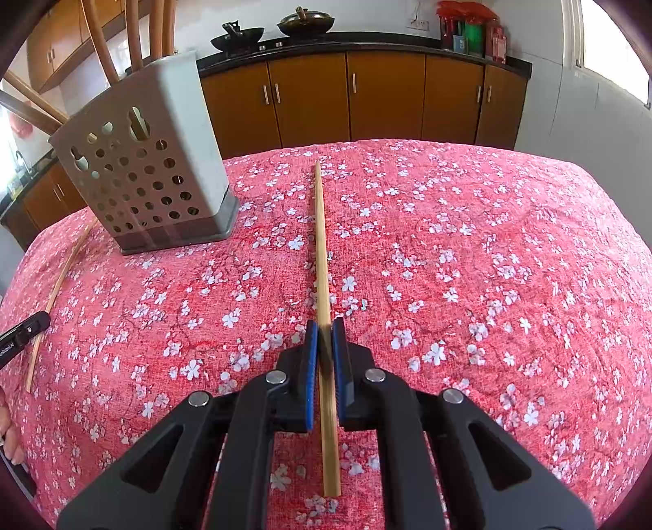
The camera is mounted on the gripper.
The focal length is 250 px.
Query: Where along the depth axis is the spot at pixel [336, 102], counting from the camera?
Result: 108.5cm, roughly.
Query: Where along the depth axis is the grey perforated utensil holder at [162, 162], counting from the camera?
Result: 13.0cm, roughly.
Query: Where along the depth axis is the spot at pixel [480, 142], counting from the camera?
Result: 123.2cm, roughly.
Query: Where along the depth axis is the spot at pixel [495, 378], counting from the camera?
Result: 9.9cm, roughly.
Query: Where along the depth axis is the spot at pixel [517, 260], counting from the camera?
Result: 14.9cm, roughly.
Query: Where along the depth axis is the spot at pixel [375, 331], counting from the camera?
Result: 12.8cm, roughly.
